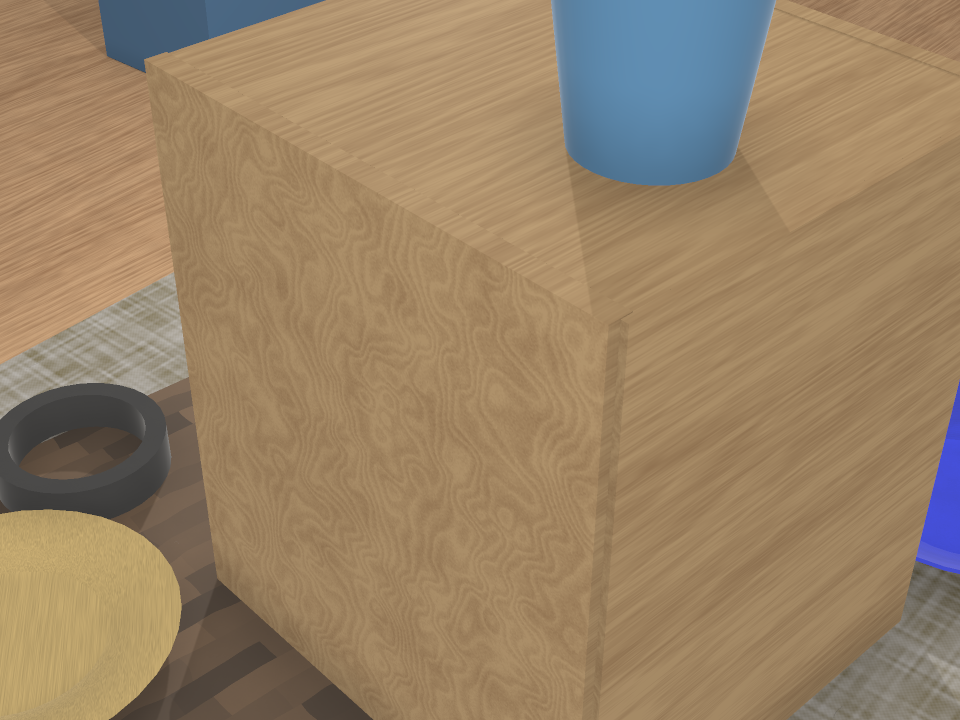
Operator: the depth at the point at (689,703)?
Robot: 610 millimeters
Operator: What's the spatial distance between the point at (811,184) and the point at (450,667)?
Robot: 251 millimeters
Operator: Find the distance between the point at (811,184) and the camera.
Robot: 519 millimeters
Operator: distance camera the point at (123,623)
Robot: 737 millimeters
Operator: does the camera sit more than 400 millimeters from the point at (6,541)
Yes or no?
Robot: yes
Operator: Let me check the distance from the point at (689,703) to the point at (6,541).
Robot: 382 millimeters
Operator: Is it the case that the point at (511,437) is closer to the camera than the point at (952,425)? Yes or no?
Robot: yes
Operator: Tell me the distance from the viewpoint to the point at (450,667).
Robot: 617 millimeters
